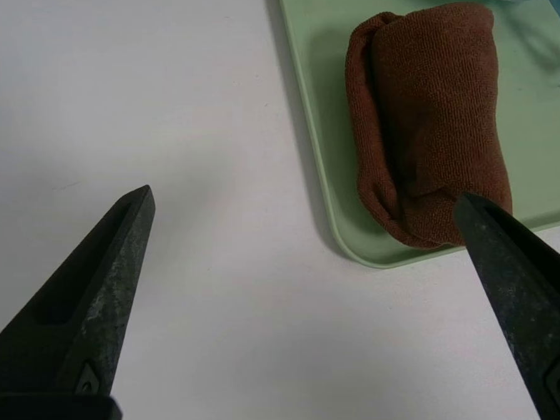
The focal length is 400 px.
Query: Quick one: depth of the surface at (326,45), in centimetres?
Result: 26.4 centimetres
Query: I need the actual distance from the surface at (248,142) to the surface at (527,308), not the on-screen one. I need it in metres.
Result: 0.192 metres
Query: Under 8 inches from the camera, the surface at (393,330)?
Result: no
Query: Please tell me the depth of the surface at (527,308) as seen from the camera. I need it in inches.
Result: 3.5 inches
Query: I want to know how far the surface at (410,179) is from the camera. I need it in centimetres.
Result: 22.7 centimetres
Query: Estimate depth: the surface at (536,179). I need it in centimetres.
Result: 28.1 centimetres
